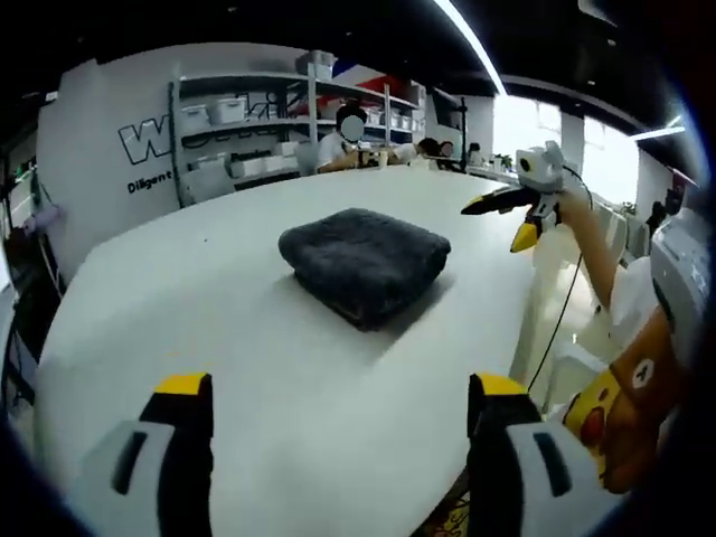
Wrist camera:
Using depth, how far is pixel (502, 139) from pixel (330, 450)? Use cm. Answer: ~585.5 cm
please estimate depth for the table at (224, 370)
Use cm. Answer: ~19.8 cm
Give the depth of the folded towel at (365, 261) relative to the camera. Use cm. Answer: ~26.8 cm
